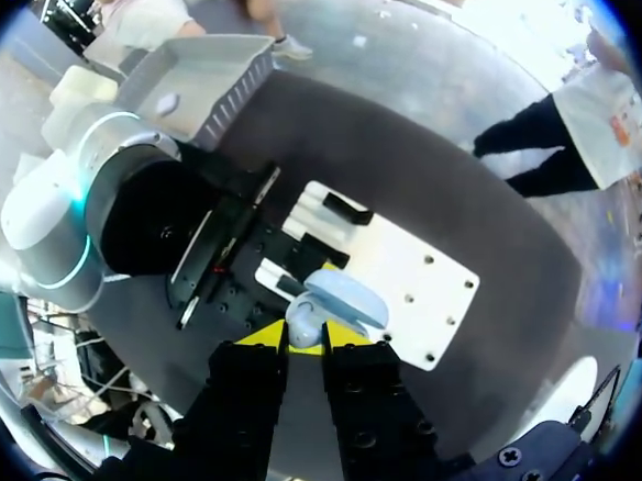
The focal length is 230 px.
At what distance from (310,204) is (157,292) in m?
0.292

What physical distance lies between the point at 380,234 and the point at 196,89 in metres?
0.455

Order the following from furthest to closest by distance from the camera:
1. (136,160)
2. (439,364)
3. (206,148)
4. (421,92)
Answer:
(421,92) > (206,148) > (439,364) > (136,160)

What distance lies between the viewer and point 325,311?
125mm

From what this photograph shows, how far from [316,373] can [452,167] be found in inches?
14.75

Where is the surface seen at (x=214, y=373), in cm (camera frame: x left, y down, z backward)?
(4.4, 5.7, -7.9)

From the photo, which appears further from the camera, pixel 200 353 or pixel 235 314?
pixel 200 353

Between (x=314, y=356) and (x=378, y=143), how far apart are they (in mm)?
324

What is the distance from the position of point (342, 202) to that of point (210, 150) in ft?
0.767

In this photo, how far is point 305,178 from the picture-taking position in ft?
1.056

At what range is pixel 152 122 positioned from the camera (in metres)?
0.351

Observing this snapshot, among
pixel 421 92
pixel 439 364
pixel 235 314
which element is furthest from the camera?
pixel 421 92

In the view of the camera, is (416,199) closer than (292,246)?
No

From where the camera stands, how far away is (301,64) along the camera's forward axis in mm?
1173

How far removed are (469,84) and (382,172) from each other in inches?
63.83

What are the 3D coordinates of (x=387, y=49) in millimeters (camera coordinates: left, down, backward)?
(-477, -1336, -1174)

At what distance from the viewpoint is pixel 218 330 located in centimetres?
30.5

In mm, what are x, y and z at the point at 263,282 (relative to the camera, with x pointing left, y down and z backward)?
(78, 58, -308)

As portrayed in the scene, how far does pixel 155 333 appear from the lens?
0.306 m

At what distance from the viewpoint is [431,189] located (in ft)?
1.025

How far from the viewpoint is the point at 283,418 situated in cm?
28.6

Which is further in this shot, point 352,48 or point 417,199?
point 352,48

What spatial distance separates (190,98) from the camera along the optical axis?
352 mm
